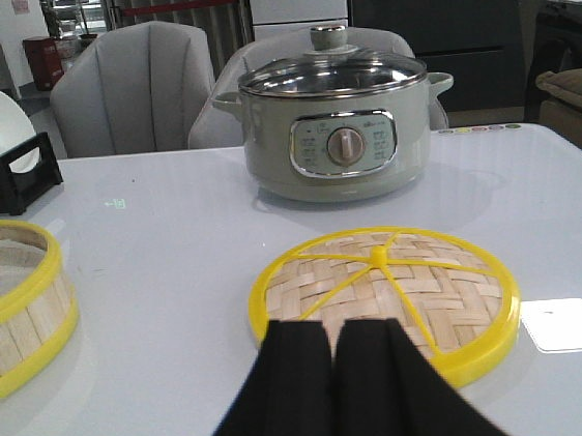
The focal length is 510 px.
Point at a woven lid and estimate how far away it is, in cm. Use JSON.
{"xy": [449, 293], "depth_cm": 39.1}
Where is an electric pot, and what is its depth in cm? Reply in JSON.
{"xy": [335, 118], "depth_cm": 55.6}
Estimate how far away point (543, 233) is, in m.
0.534
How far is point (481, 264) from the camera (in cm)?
44.3
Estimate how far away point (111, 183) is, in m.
0.766
